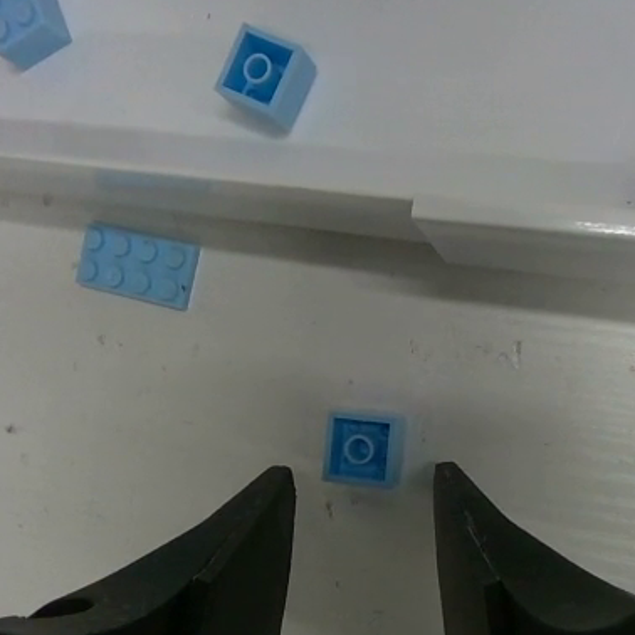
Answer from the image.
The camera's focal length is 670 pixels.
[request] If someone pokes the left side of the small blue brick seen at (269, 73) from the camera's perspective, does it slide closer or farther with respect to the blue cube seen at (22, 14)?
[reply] farther
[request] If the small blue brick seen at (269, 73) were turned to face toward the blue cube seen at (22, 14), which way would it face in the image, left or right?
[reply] left
